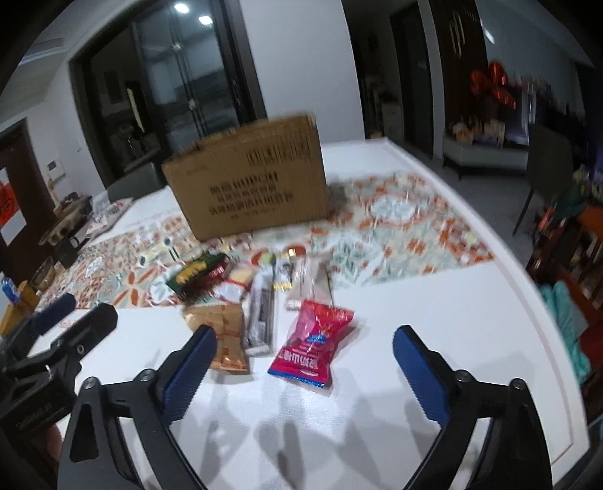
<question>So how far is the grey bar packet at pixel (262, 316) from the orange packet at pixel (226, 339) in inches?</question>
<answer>~1.7 inches</answer>
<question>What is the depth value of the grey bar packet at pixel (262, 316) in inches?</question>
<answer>~8.8 inches</answer>
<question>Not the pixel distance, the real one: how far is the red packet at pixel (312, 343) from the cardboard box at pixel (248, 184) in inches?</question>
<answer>~9.0 inches</answer>
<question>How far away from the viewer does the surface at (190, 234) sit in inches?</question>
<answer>~16.3 inches</answer>
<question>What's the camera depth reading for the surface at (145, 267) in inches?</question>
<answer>~14.5 inches</answer>
